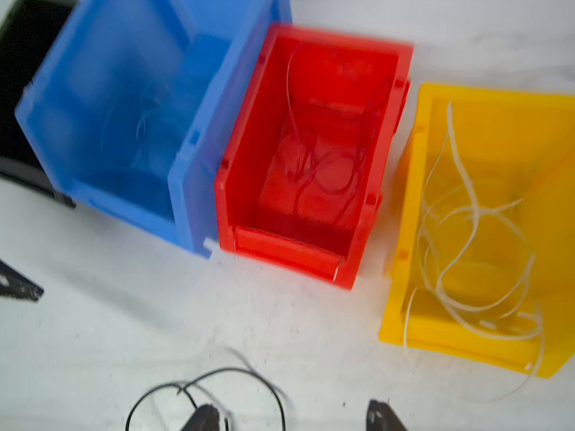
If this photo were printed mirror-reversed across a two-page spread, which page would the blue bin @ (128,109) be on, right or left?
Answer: right
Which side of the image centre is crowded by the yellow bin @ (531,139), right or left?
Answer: right
